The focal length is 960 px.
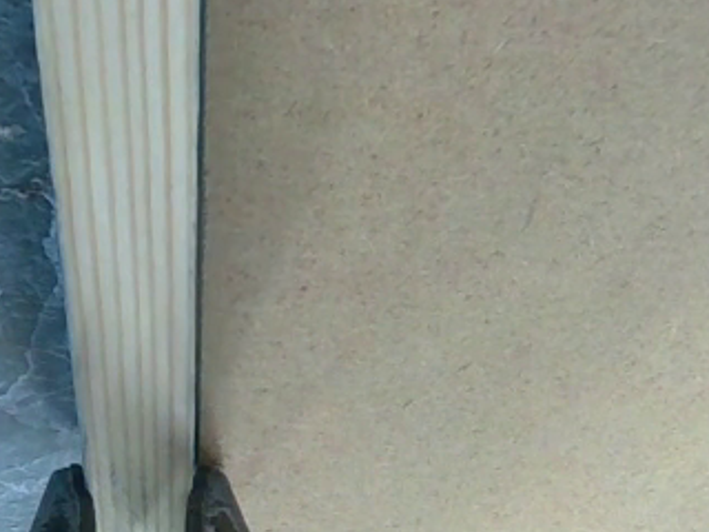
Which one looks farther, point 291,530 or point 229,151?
point 291,530

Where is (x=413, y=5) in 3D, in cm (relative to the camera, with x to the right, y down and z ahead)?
(0.6, -2.9, 11.3)

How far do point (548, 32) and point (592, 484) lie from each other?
0.090m

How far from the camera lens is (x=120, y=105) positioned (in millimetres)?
92

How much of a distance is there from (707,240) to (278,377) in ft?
0.205

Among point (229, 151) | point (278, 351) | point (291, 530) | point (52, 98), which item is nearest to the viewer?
point (52, 98)

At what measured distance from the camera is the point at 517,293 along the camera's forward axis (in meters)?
0.144

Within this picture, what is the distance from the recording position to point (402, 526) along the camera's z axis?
6.89 inches

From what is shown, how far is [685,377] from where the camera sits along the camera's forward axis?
0.163 meters

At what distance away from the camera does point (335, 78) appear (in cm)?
11.6

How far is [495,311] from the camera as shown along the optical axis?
0.475ft

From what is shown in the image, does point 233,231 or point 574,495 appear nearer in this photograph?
point 233,231

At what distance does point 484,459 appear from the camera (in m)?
0.166

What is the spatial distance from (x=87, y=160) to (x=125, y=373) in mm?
28

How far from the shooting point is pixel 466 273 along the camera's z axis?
139mm

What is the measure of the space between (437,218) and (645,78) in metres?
0.029

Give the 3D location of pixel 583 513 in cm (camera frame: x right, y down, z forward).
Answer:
(4.1, 4.5, 18.3)

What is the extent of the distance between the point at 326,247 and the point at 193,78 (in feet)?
0.137

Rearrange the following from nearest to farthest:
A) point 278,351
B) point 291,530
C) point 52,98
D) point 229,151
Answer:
point 52,98 < point 229,151 < point 278,351 < point 291,530

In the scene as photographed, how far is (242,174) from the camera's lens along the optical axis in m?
0.120

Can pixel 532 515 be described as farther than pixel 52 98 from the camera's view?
Yes

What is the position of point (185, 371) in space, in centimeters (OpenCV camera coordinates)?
(-2.0, 1.2, 11.2)
